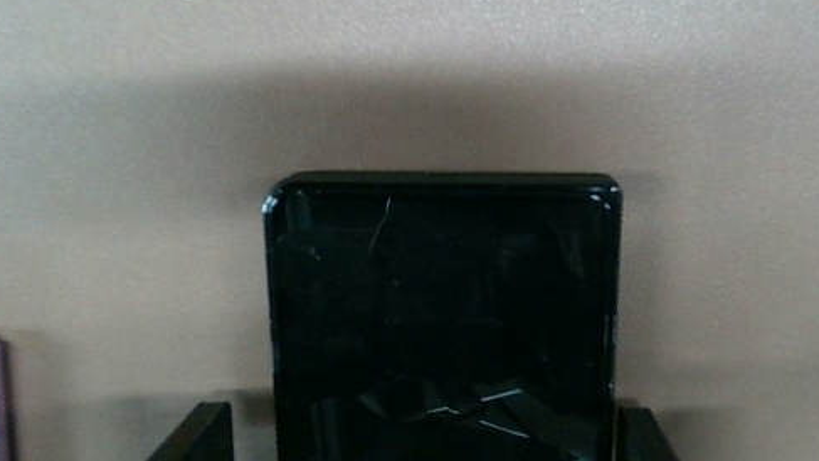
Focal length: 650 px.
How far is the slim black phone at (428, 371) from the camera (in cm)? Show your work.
Actual size ≈ 6.9 cm
Opposite edges: (274, 371), (612, 371)
Apparent size = 612 - 274 = 338 px
Distance = focal length · actual size / apparent size = 650 · 6.9 / 338 = 13.3 cm
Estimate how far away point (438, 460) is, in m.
0.136
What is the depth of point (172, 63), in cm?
13.3
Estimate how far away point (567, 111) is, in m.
0.133
